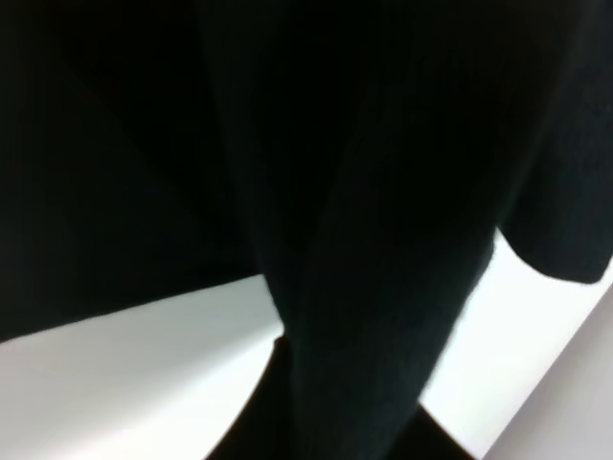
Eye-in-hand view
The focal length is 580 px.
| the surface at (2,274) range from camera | 14.1cm |
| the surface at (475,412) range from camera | 34.7cm |
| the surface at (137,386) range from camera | 18.8cm |
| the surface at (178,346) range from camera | 18.7cm |
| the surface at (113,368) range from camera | 17.7cm |
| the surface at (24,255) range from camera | 14.0cm |
